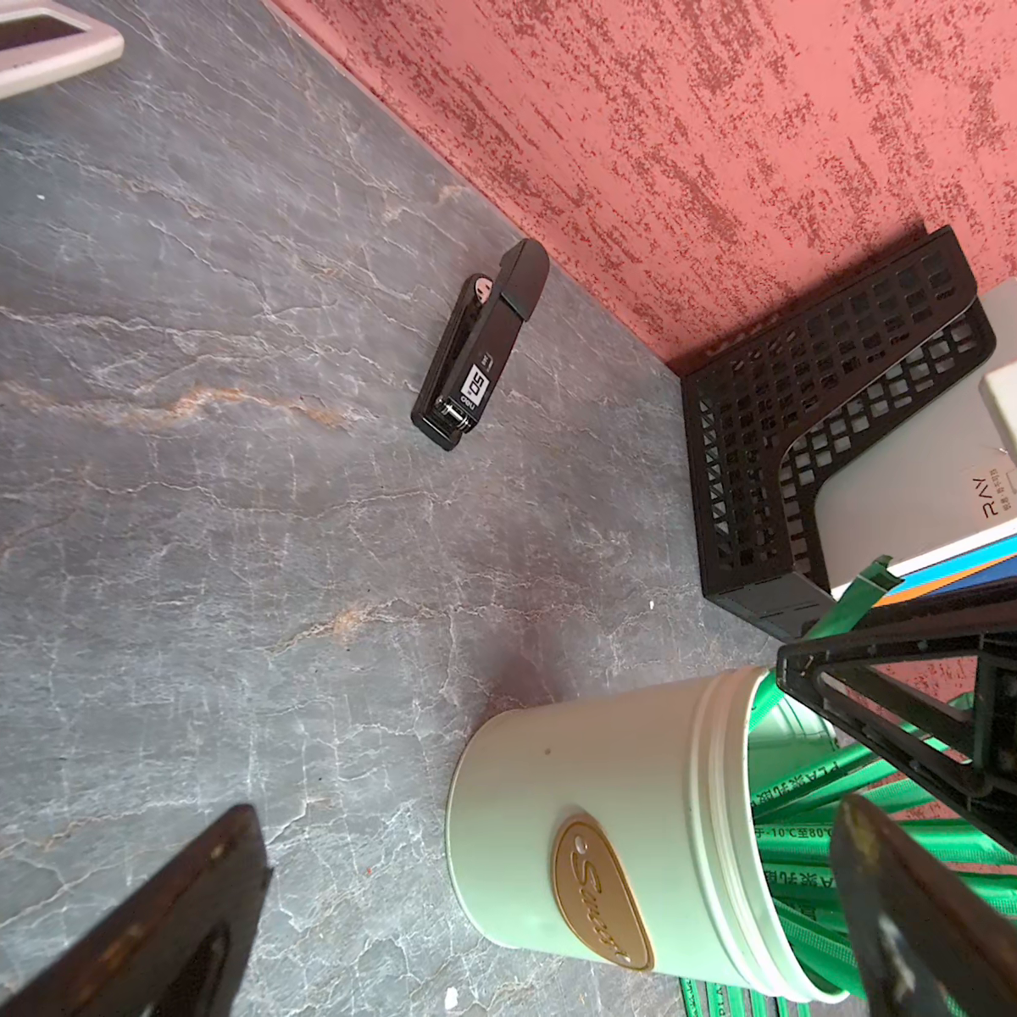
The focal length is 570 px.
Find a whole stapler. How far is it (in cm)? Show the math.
Pixel: (484, 351)
Edges: (429, 438), (527, 239)
Size in the image = √((527 − 429)² + (438 − 239)²) = 222 px
Real size ≈ 14.6 cm
Distance = focal length × real size / size in the image = 570 × 14.6 / 222 = 37.5 cm
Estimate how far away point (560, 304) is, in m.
0.513
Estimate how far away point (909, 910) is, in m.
0.075
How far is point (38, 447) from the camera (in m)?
0.203
